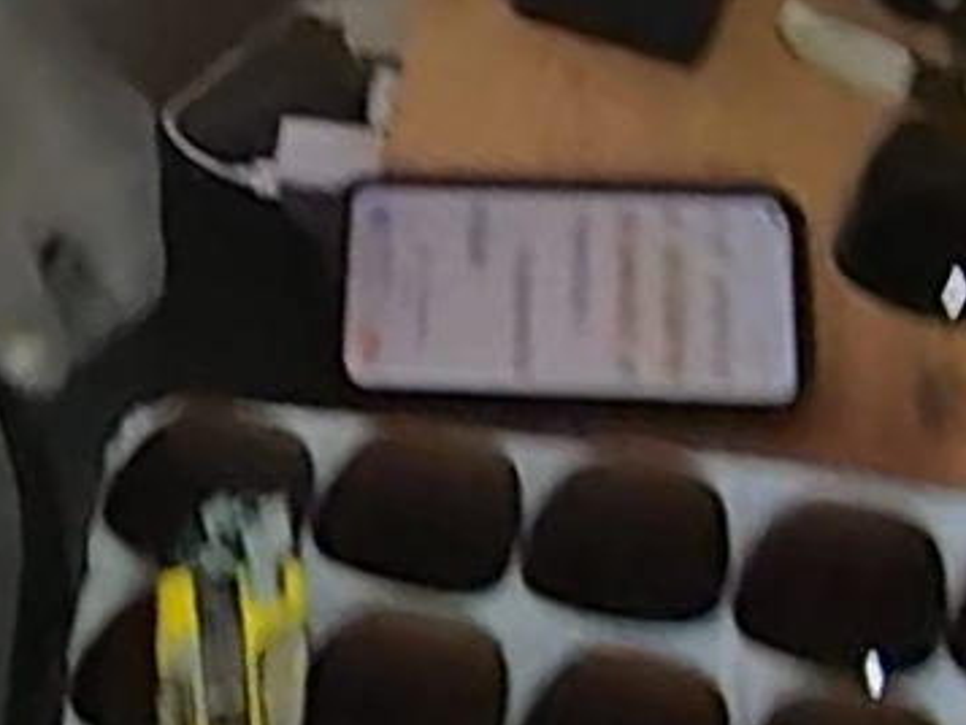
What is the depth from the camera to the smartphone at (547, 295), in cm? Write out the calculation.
Opposite edges: (342, 286), (807, 304)
Actual size parallel to the image plane: about 15.9 cm
Apparent size = sqrt((807 - 342)^2 + (304 - 286)^2) = 465 px
Focal length: about 1720 px
Depth = focal length * actual size / apparent size = 1720 * 15.9 / 465 = 58.8 cm
